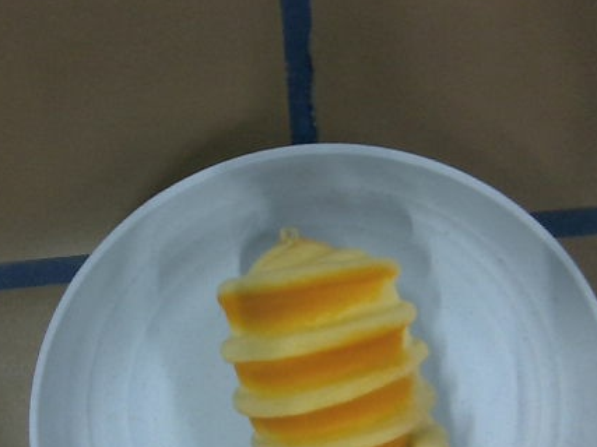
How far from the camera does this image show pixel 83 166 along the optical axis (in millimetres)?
230

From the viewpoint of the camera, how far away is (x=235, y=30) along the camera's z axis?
0.225 meters

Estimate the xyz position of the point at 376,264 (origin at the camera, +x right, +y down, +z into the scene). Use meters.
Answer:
(0.024, 0.013, 0.202)

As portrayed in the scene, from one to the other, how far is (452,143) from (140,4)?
0.117m

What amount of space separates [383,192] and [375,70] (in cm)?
4.2

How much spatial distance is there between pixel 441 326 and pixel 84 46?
15.9cm

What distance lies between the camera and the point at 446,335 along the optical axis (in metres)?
0.236

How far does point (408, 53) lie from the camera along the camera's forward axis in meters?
0.226

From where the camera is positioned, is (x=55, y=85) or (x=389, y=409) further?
(x=55, y=85)

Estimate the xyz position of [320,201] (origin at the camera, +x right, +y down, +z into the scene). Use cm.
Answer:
(0.8, -0.7, 22.2)

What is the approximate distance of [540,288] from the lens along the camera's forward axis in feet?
0.726

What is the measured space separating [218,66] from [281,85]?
0.074 ft

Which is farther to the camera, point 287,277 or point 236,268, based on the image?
point 236,268

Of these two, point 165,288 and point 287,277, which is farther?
point 165,288

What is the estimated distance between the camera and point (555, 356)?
9.03 inches

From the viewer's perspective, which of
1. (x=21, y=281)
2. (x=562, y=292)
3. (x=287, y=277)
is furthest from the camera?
(x=21, y=281)

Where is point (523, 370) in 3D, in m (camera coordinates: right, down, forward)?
(0.081, 0.054, 0.236)

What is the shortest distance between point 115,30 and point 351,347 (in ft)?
0.437

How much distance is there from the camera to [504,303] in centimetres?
23.1

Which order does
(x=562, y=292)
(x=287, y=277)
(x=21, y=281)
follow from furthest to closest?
(x=21, y=281) > (x=562, y=292) > (x=287, y=277)

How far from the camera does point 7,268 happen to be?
0.234 m

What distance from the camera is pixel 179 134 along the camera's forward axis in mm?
229

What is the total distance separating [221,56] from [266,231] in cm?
6.2
